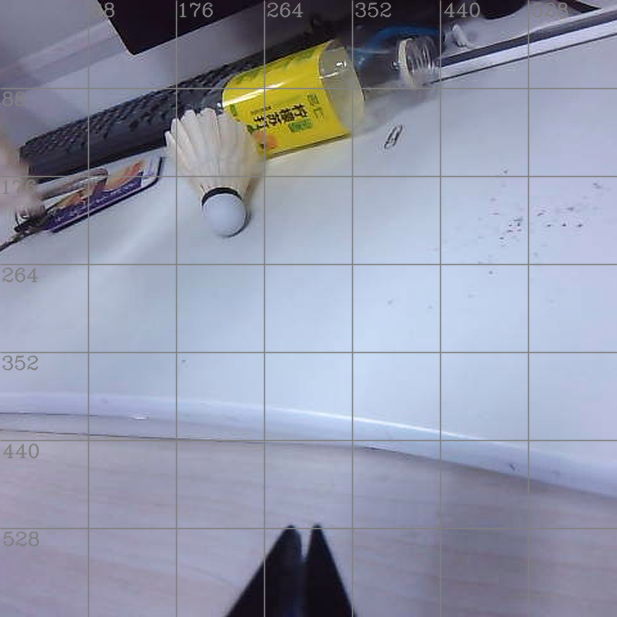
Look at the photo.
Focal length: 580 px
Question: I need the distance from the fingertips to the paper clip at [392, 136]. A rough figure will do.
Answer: About 0.33 metres

